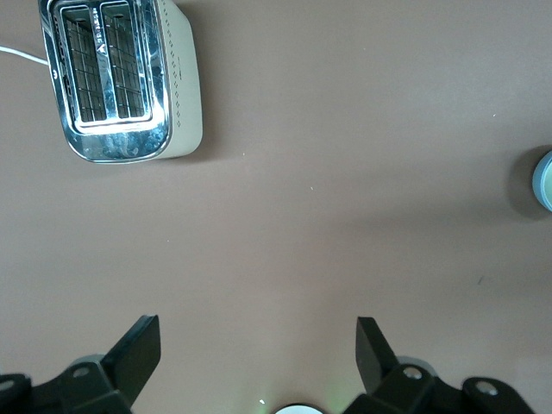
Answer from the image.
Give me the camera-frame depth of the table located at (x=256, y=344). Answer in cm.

I'd say 69.4 centimetres.

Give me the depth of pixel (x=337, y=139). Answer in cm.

I'd say 60.5 centimetres.

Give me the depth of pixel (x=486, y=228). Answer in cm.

I'd say 62.4 centimetres.

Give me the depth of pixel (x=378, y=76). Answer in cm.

I'd say 58.1 centimetres.

